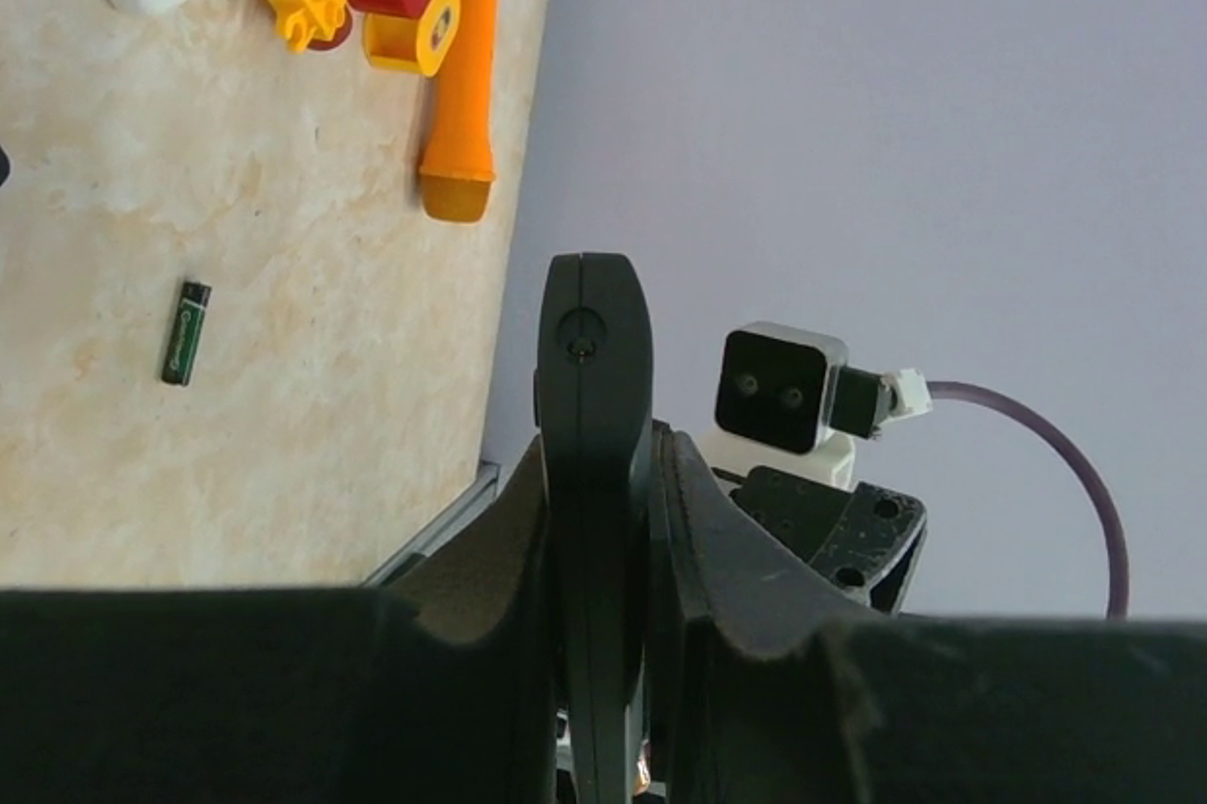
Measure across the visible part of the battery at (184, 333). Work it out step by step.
Actual size ≈ 4.3 cm
Edge pixels: (173, 384), (197, 282)
Apparent size = √((197 - 173)² + (384 - 282)²) = 105 px
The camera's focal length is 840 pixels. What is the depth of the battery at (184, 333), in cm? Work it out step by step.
Depth = focal length · actual size / apparent size = 840 · 4.3 / 105 = 34.4 cm
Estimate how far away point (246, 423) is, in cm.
41.1
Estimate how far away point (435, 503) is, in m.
0.72
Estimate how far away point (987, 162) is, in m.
0.77
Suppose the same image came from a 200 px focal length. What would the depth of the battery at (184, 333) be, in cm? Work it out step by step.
Depth = focal length · actual size / apparent size = 200 · 4.3 / 105 = 8.2 cm
